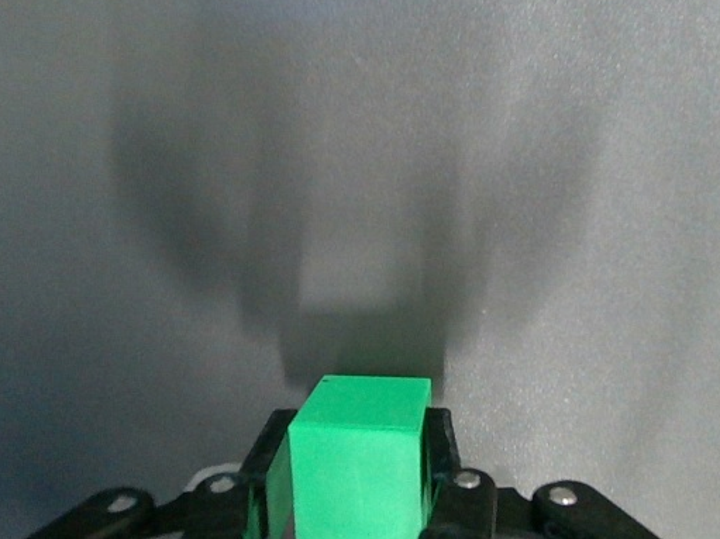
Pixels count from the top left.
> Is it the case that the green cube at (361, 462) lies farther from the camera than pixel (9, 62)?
no
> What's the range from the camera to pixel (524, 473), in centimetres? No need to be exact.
18 cm
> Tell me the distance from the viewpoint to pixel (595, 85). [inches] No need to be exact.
6 in
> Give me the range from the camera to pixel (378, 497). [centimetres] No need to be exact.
14 cm
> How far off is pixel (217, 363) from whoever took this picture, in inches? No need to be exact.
7 in
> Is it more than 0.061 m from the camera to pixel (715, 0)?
yes
